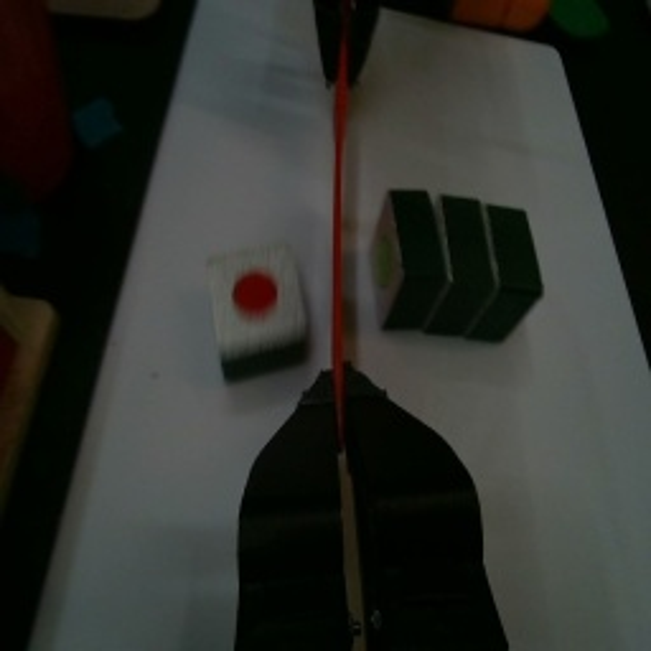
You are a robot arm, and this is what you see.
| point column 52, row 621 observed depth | 0.127 m |
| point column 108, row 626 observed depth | 0.127 m |
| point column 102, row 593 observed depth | 0.131 m |
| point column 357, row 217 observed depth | 0.208 m |
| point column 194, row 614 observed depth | 0.131 m |
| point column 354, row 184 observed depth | 0.217 m |
